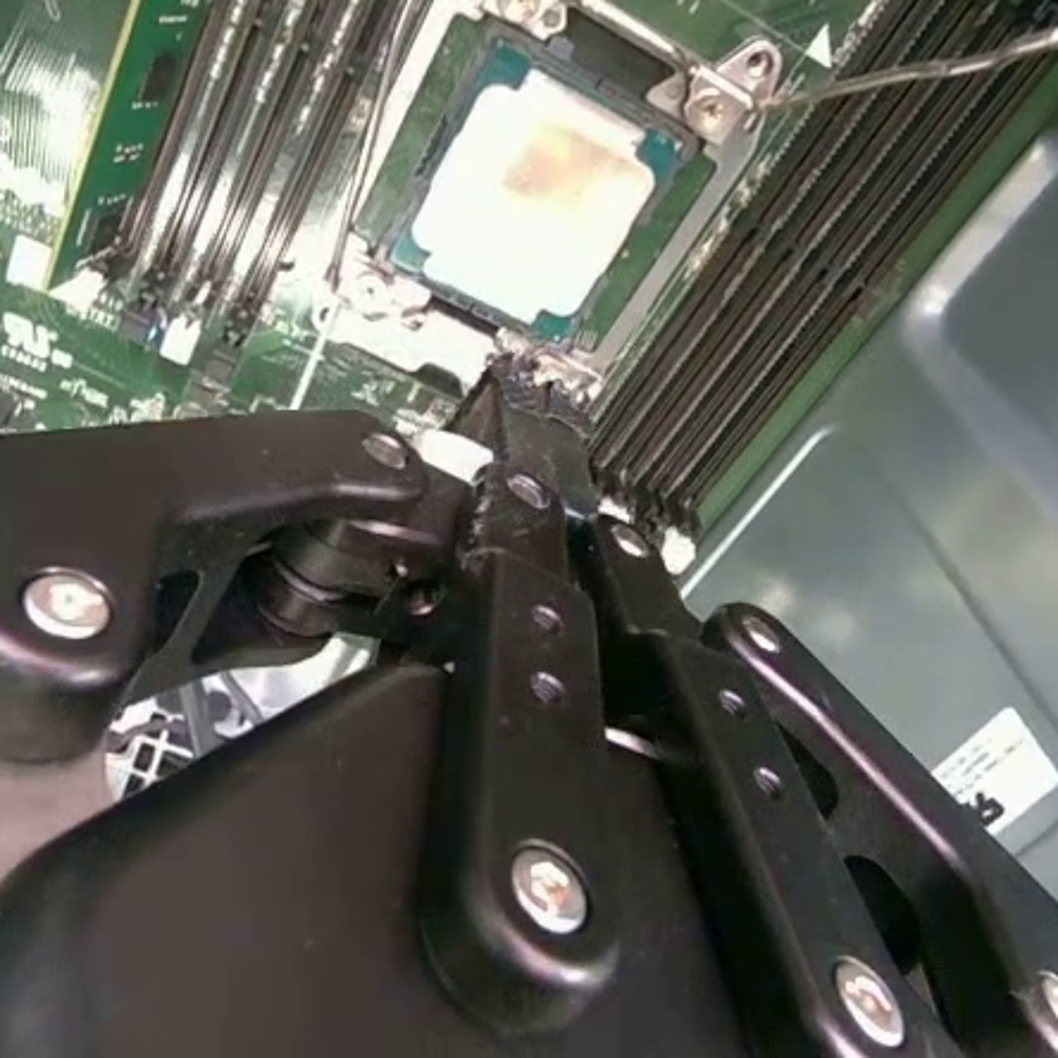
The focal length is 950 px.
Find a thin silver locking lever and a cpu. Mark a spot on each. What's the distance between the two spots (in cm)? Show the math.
Thin silver locking lever: pixel (909, 70), depth ≈ 18.9 cm
Cpu: pixel (532, 198), depth ≈ 20.4 cm
Gap in the image plane ≈ 7.8 cm
Depth gap = 20.4 - 18.9 = 1.5 cm
Distance = sqrt(gap in the image plane^2 + depth gap^2) = sqrt(7.8^2 + 1.5^2) = 7.9 cm
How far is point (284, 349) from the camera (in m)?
0.234
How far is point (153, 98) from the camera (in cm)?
18.6
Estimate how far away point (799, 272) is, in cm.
22.0
